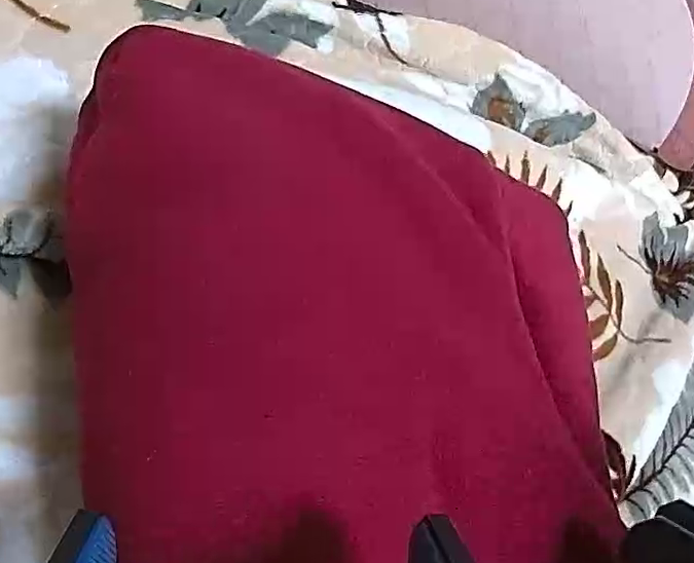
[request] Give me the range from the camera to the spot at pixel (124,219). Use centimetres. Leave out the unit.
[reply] 16.2
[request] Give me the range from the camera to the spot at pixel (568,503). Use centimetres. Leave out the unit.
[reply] 16.4
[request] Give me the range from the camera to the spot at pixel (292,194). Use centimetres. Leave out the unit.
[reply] 17.6
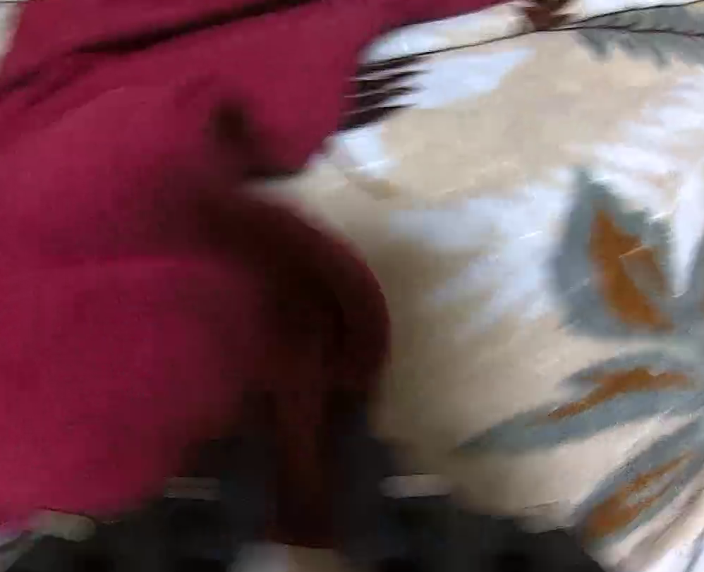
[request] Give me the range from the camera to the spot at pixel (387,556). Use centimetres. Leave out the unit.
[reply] 6.3
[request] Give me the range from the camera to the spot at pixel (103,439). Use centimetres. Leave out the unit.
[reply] 10.9
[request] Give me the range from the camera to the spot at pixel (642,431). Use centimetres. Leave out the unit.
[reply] 10.4
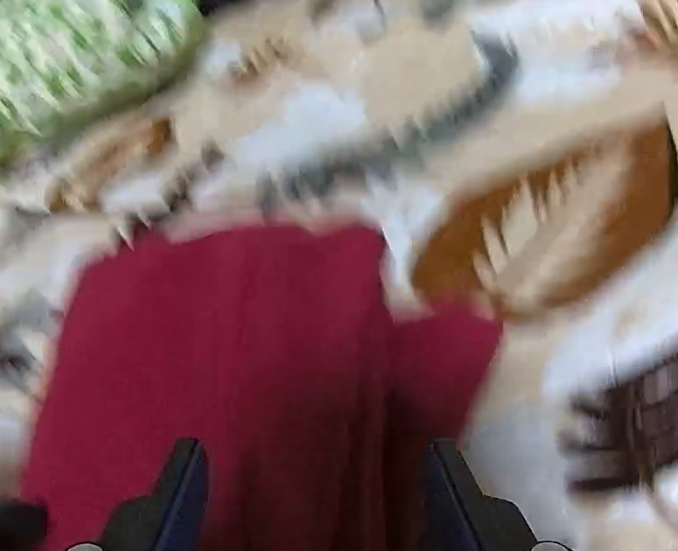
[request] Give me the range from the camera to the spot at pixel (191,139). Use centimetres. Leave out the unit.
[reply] 43.9
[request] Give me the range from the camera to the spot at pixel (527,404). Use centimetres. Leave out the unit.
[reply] 20.1
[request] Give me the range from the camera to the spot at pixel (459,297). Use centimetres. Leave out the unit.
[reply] 25.0
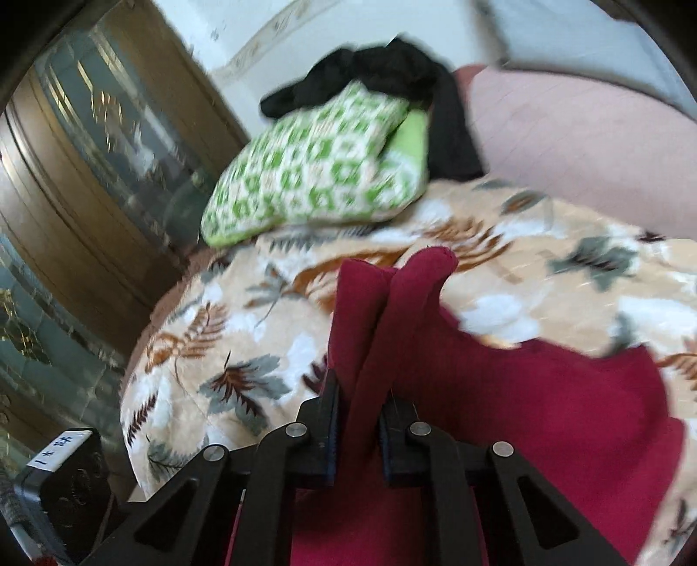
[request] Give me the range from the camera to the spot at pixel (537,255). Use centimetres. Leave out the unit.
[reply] 23.0
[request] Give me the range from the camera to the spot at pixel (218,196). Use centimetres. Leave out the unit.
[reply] 46.6
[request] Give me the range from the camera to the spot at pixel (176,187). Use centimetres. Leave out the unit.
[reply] 77.1
